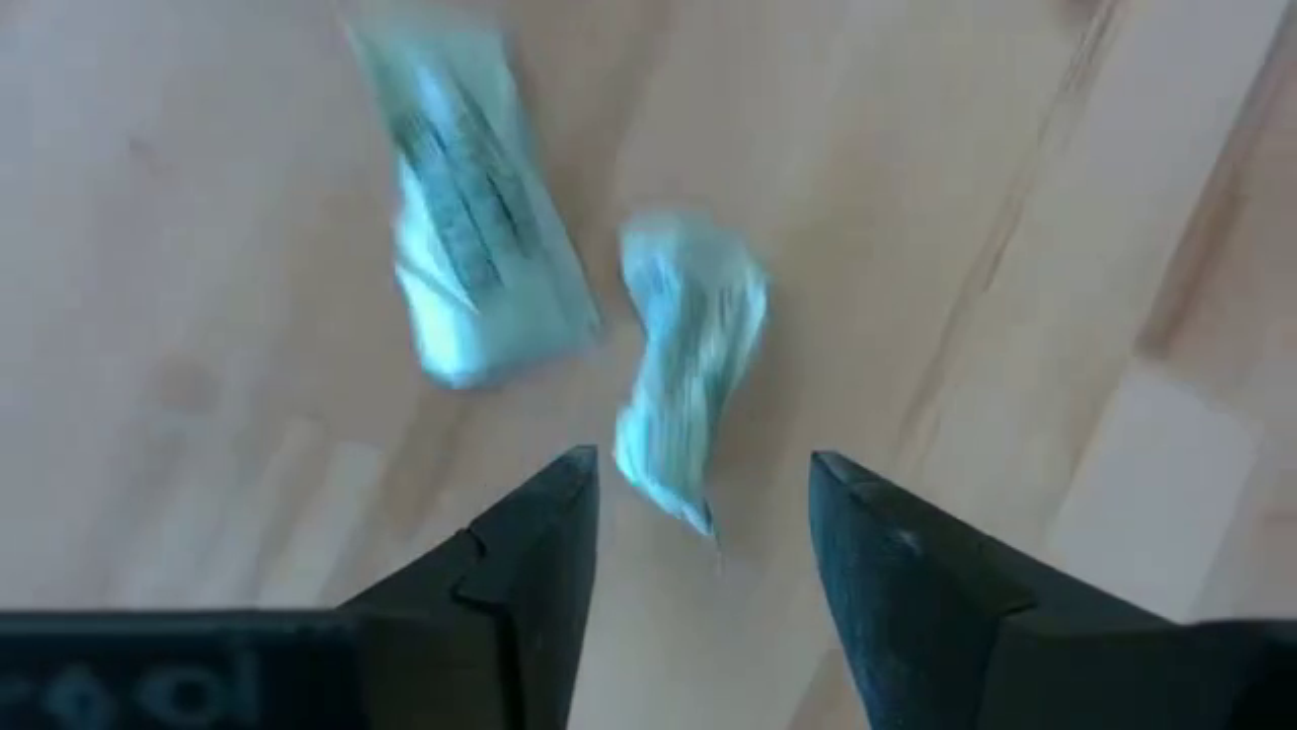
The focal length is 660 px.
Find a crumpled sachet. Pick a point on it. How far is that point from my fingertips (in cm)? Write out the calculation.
Where the fingertips would meet: at (713, 487), depth ≈ 11.0 cm
Crumpled sachet: at (690, 366), depth ≈ 11.8 cm
Forward = object depth − fingertip depth = 11.8 − 11.0 = 0.8 cm
Right of the fingertips ≈ -0.3 cm
Down from the fingertips ≈ -2.0 cm
Straight-line distance = √(forward² + right² + down²) = √(0.8² + (-0.3)² + (-2.0)²) = 2.2 cm
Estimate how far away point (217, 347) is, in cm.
10.8
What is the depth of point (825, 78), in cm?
12.8
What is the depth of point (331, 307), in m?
0.112
